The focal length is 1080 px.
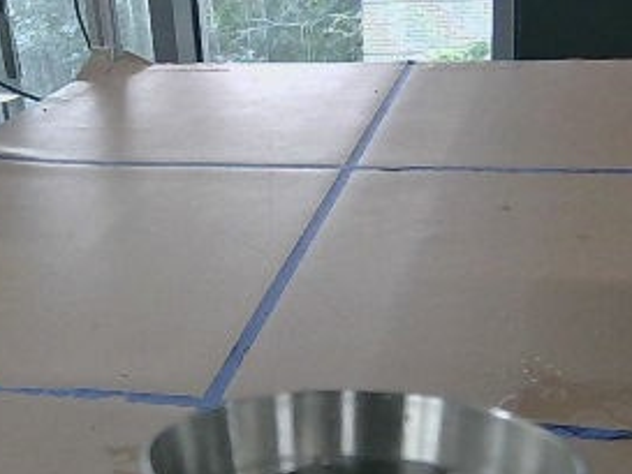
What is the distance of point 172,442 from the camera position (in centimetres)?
12.7

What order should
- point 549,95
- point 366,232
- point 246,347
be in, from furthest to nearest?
point 549,95 → point 366,232 → point 246,347

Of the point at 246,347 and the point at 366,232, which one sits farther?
the point at 366,232

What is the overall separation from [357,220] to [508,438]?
68.8 centimetres

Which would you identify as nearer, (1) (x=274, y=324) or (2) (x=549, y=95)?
(1) (x=274, y=324)

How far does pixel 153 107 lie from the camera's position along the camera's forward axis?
1168 mm

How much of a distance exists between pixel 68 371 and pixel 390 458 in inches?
19.88

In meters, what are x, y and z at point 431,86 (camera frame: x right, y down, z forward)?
(0.126, -0.164, 1.185)

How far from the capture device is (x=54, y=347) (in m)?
0.642

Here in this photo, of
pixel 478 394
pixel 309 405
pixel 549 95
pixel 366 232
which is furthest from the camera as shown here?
pixel 549 95

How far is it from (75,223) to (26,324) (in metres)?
0.179

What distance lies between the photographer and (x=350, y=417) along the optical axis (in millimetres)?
139

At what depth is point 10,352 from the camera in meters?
0.641

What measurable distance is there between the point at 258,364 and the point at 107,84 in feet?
2.458

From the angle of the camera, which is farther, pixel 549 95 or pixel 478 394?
pixel 549 95

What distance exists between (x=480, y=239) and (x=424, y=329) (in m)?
0.147

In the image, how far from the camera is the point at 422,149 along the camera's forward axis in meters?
0.973

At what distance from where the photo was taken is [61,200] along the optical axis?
35.22 inches

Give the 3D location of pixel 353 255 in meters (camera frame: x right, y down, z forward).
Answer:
(0.026, 0.013, 0.754)

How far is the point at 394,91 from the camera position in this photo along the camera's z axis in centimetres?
117.6

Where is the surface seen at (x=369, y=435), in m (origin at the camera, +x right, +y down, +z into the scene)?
(0.007, 0.026, 0.139)

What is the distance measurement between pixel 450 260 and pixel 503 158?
227 mm

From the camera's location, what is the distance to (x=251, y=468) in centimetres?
13.7
